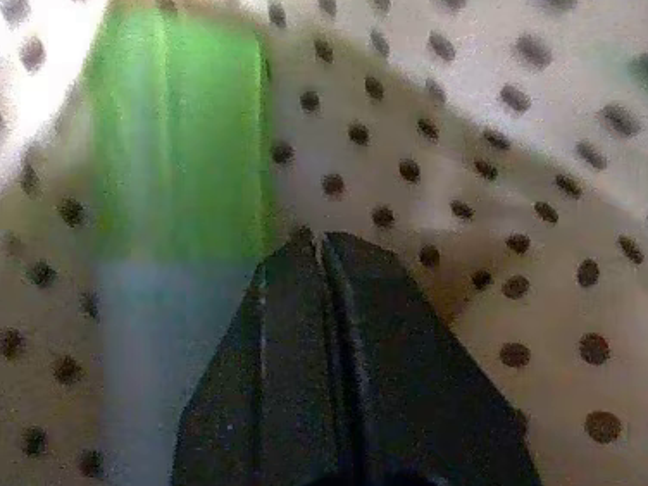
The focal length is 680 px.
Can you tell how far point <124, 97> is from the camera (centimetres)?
10.3 centimetres
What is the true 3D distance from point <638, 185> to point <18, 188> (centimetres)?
8.8 centimetres
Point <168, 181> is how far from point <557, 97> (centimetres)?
5.7 centimetres
